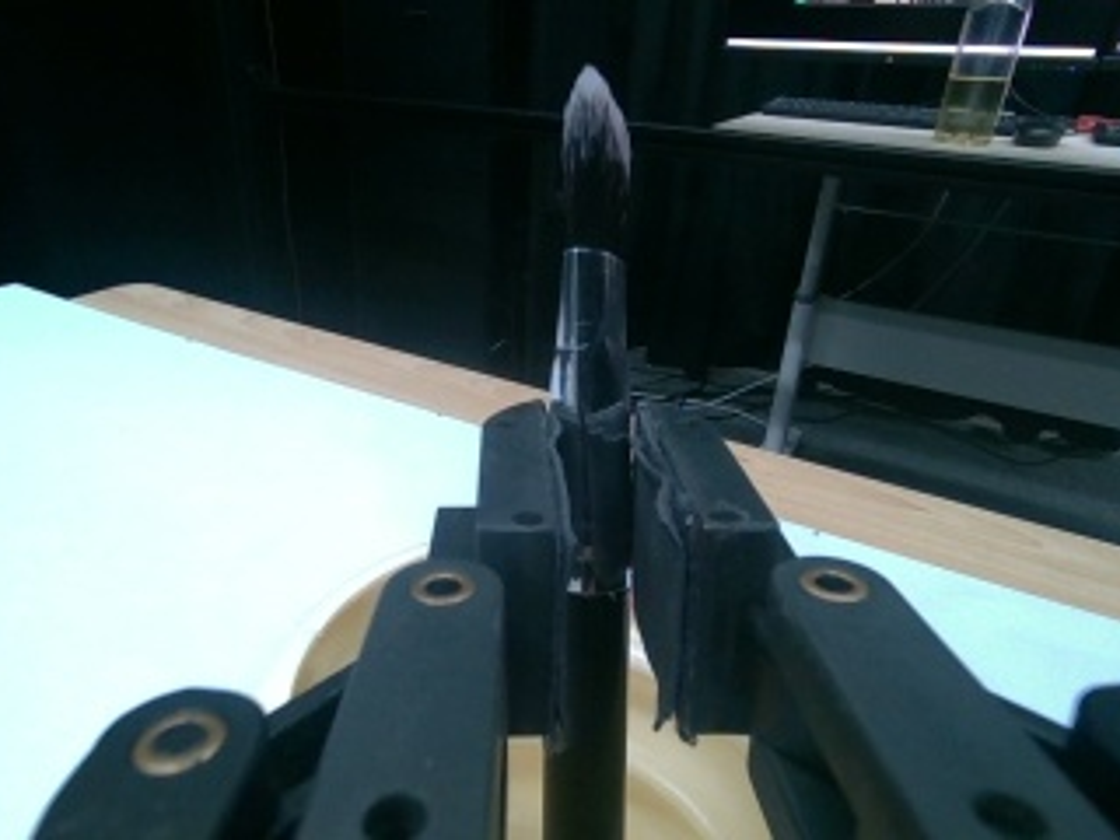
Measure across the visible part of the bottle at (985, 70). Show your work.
Physical span ≈ 7.6 cm
Endpoints: (952, 61), (1009, 78)
Span in pixels = √((1009 - 952)² + (78 - 61)²) = 59 px
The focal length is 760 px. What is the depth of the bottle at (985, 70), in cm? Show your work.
Depth = focal length × physical span / span in pixels = 760 × 7.6 / 59 = 97.9 cm
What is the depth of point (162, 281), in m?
1.387
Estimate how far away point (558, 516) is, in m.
0.081
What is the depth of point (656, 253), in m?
1.933
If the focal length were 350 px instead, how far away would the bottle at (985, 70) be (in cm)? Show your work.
Depth = focal length × physical span / span in pixels = 350 × 7.6 / 59 = 45.1 cm
